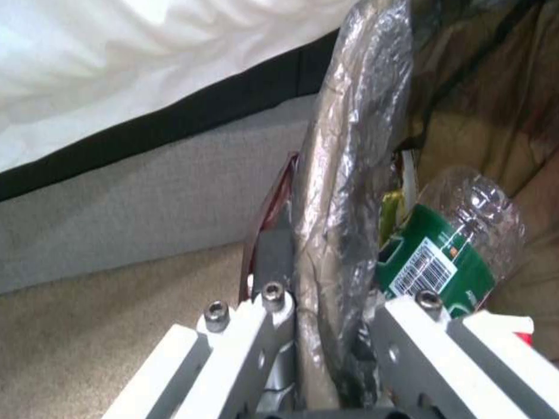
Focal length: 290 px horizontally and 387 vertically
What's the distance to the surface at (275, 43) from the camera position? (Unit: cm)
26.6

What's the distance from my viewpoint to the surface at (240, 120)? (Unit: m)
0.358

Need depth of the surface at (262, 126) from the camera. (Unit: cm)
37.1

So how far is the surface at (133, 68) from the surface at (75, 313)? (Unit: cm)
36.1

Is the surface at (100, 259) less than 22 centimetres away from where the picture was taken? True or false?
False

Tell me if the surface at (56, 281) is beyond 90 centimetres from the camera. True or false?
False

